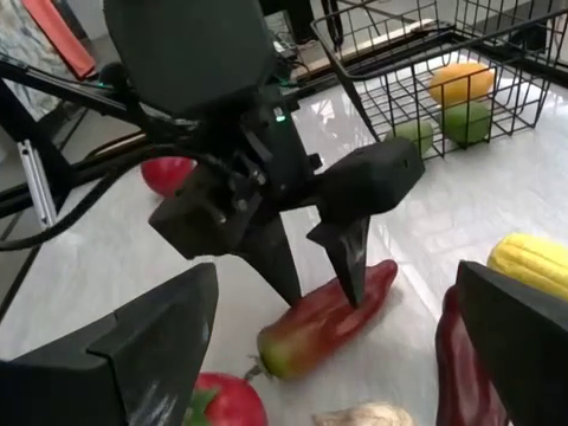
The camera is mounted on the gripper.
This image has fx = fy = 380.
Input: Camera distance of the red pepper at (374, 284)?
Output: approximately 28.8 cm
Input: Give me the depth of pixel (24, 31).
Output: approximately 319.6 cm
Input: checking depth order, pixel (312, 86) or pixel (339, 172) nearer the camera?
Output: pixel (339, 172)
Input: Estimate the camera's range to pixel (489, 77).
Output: approximately 43.3 cm
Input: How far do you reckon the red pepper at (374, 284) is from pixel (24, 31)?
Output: approximately 393.4 cm
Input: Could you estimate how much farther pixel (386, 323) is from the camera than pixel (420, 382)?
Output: approximately 4.2 cm
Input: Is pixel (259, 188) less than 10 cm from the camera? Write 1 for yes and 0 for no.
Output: 0
